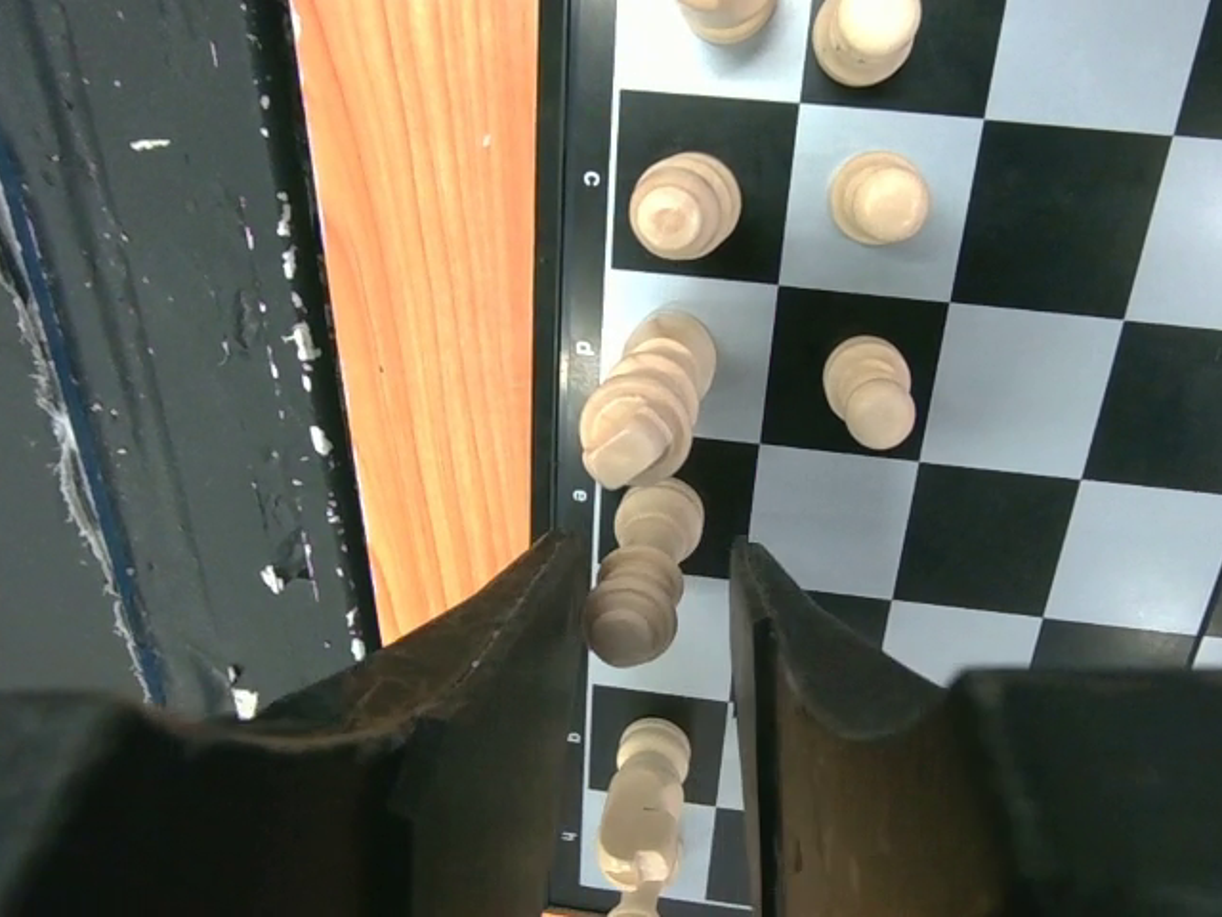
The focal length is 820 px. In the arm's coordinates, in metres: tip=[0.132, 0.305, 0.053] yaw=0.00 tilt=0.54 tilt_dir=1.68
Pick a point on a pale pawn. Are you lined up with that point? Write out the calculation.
Pale pawn: pixel (875, 190)
Spot straight below the gripper: (652, 553)
Error right in the image ≈ 0.035 m
Error up in the image ≈ 0.063 m
Image right, in the arm's axes = (cos(yaw), sin(yaw)) = (cos(0.00), sin(0.00)) = (1.000, 0.000)
Image up, in the arm's axes = (-sin(yaw), cos(yaw)) = (0.000, 1.000)
Move = error right * image right + error up * image up = 0.035 * (1.000, 0.000) + 0.063 * (0.000, 1.000) = (0.035, 0.063) m
New position = tip + move = (0.132, 0.305) + (0.035, 0.063) = (0.167, 0.368) m
Length of the move = sqrt(0.035^2 + 0.063^2) = 0.072 m
Lined up (within 0.02 m)? 0.072 >= 0.02, so no
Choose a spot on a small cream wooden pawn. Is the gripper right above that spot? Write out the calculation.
Small cream wooden pawn: pixel (863, 371)
Spot straight below the gripper: (652, 553)
Error right in the image ≈ 0.037 m
Error up in the image ≈ 0.033 m
Image right, in the arm's axes = (cos(yaw), sin(yaw)) = (cos(0.00), sin(0.00)) = (1.000, 0.000)
Image up, in the arm's axes = (-sin(yaw), cos(yaw)) = (0.000, 1.000)
Move = error right * image right + error up * image up = 0.037 * (1.000, 0.000) + 0.033 * (0.000, 1.000) = (0.037, 0.033) m
New position = tip + move = (0.132, 0.305) + (0.037, 0.033) = (0.169, 0.338) m
Length of the move = sqrt(0.037^2 + 0.033^2) = 0.050 m
Lined up (within 0.02 m)? 0.050 >= 0.02, so no
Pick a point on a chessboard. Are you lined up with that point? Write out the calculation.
Chessboard: pixel (1184, 304)
Spot straight below the gripper: (652, 553)
Error right in the image ≈ 0.095 m
Error up in the image ≈ 0.042 m
Image right, in the arm's axes = (cos(yaw), sin(yaw)) = (cos(0.00), sin(0.00)) = (1.000, 0.000)
Image up, in the arm's axes = (-sin(yaw), cos(yaw)) = (0.000, 1.000)
Move = error right * image right + error up * image up = 0.095 * (1.000, 0.000) + 0.042 * (0.000, 1.000) = (0.095, 0.042) m
New position = tip + move = (0.132, 0.305) + (0.095, 0.042) = (0.227, 0.347) m
Length of the move = sqrt(0.095^2 + 0.042^2) = 0.104 m
Lined up (within 0.02 m)? 0.104 >= 0.02, so no
